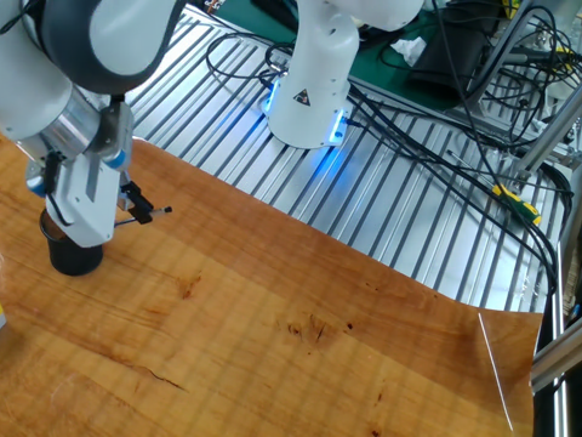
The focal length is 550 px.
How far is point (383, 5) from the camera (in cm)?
82.3
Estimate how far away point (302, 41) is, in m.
0.976
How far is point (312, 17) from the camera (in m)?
0.937
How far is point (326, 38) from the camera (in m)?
0.948
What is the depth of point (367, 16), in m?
0.852
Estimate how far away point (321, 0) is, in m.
0.916
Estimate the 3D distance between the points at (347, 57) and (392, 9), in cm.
15.4
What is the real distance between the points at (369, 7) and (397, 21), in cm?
4.8
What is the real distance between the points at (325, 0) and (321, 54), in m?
0.088
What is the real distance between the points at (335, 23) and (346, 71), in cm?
9.0
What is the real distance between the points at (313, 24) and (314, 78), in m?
0.097
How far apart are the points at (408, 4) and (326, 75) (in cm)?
20.1
